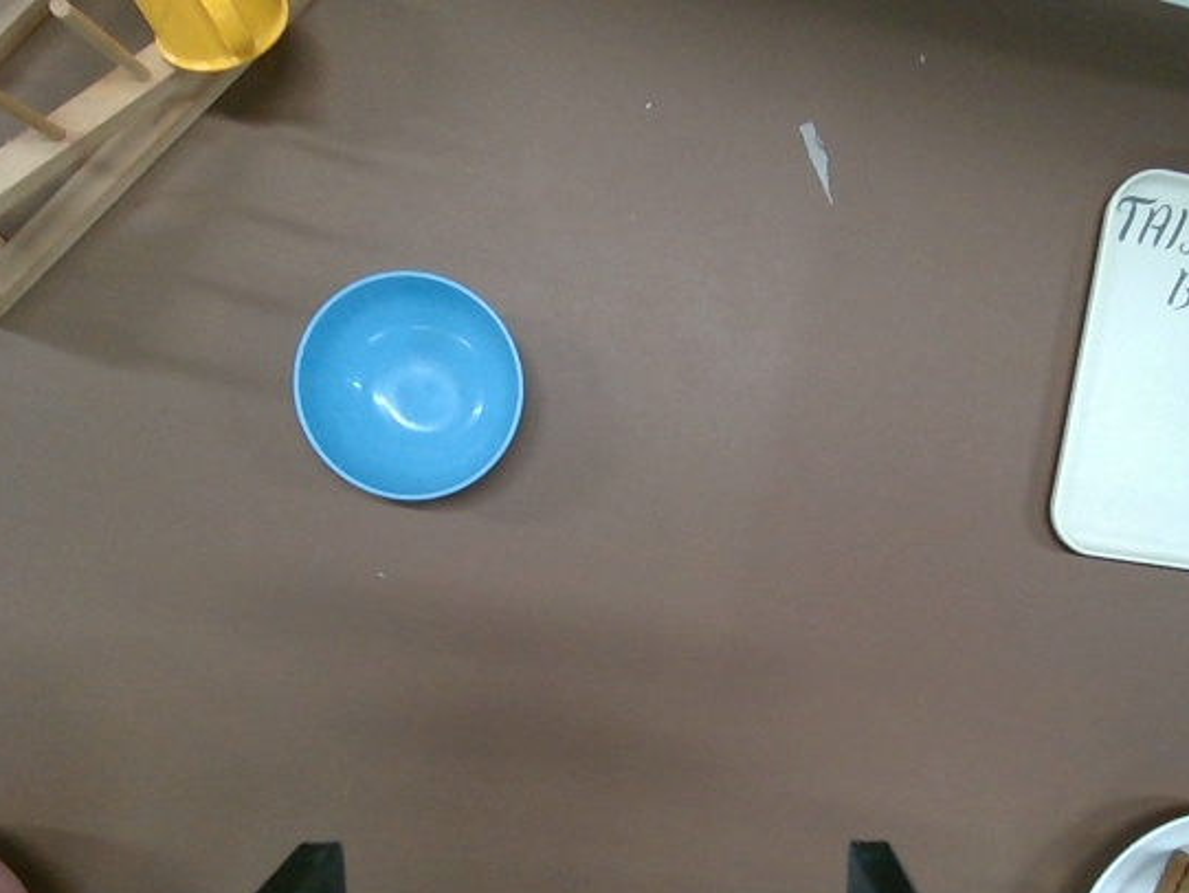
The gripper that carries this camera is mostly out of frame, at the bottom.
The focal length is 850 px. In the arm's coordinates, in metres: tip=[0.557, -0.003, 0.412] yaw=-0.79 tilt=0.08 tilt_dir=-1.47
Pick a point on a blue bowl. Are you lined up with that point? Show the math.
Blue bowl: at (409, 386)
Spot straight below the gripper: (599, 545)
Error right in the image ~ -0.116 m
Error up in the image ~ 0.108 m
Image right, in the arm's axes = (cos(yaw), sin(yaw)) = (cos(-0.79), sin(-0.79)) = (0.704, -0.710)
Image up, in the arm's axes = (-sin(yaw), cos(yaw)) = (0.710, 0.704)
Move = error right * image right + error up * image up = -0.116 * (0.704, -0.710) + 0.108 * (0.710, 0.704) = (-0.005, 0.158) m
Goal = tip + move = (0.557, -0.003) + (-0.005, 0.158) = (0.552, 0.155) m
Distance to move = sqrt((-0.005)**2 + 0.158**2) = 0.158 m
Lined up (within 0.02 m)? 0.158 >= 0.02, so no
